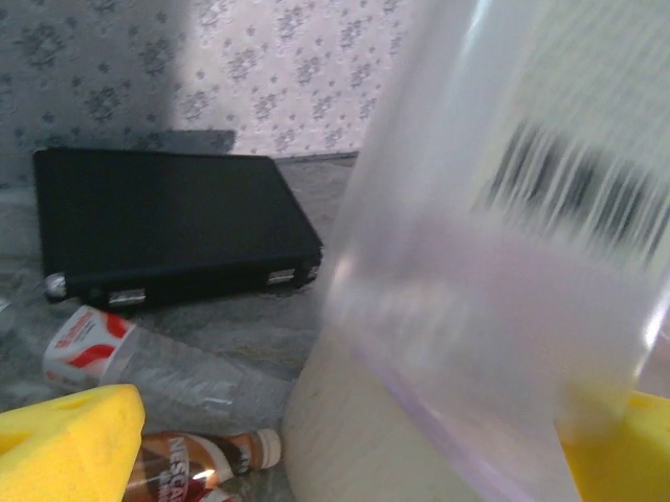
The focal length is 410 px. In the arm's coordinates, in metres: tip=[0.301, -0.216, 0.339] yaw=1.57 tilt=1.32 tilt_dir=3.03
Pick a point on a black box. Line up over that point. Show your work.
Black box: at (168, 220)
Going straight down, the gripper lands: below the image
Gap right in the image ≈ -0.112 m
Gap up in the image ≈ 0.315 m
Image right, in the arm's axes = (cos(yaw), sin(yaw)) = (cos(1.57), sin(1.57)) = (0.001, 1.000)
Image up, in the arm's axes = (-sin(yaw), cos(yaw)) = (-1.000, 0.001)
Move = gap right × image right + gap up × image up = -0.112 × (0.001, 1.000) + 0.315 × (-1.000, 0.001) = (-0.315, -0.112) m
Target = tip + move = (0.301, -0.216) + (-0.315, -0.112) = (-0.014, -0.328) m
Distance to move = √((-0.315)² + (-0.112)²) = 0.334 m
Lined up before the move (within 0.02 m)? 0.334 ≥ 0.02, so no
